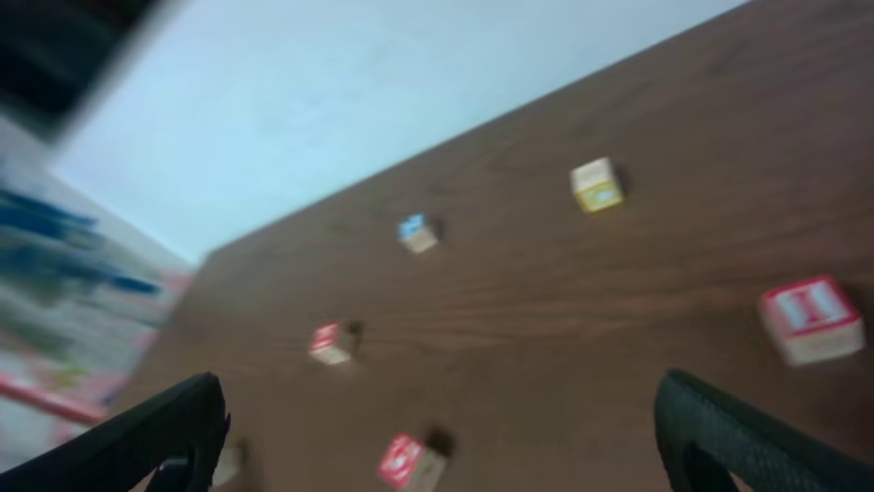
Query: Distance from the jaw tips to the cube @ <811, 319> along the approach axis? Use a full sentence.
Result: For the fingertips to be even with the cube @ <811, 319>, the arm must advance 114 mm.
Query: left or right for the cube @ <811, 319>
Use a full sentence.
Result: Horizontally, the cube @ <811, 319> is offset from the gripper to the right.
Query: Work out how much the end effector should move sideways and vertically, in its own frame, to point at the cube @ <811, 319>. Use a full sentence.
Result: The sideways and vertical offset from the gripper's axis to the cube @ <811, 319> is 189 mm to the right and 54 mm down.
